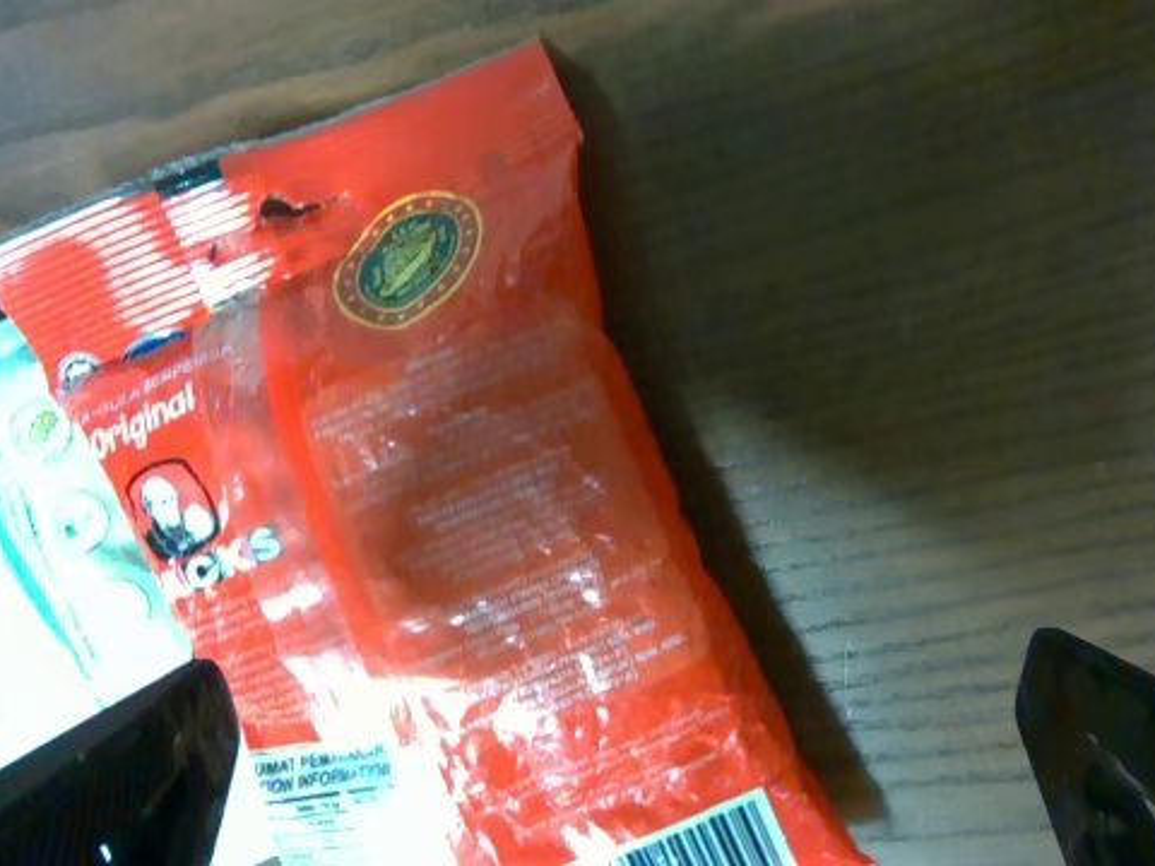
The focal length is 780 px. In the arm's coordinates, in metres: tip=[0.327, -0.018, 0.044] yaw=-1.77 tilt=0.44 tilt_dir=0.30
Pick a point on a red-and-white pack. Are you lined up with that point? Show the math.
Red-and-white pack: at (306, 313)
Spot straight below the gripper: (647, 643)
Gap right in the picture ≈ -0.059 m
Gap up in the picture ≈ 0.052 m
Picture right, in the arm's axes = (cos(yaw), sin(yaw)) = (cos(-1.77), sin(-1.77)) = (-0.198, -0.980)
Picture up, in the arm's axes = (-sin(yaw), cos(yaw)) = (0.980, -0.198)
Move = gap right * picture right + gap up * picture up = -0.059 * (-0.198, -0.980) + 0.052 * (0.980, -0.198) = (0.063, 0.048) m
Target = tip + move = (0.327, -0.018) + (0.063, 0.048) = (0.390, 0.030) m
Length of the move = sqrt(0.063^2 + 0.048^2) = 0.079 m
Lined up (within 0.02 m)? 0.079 >= 0.02, so no
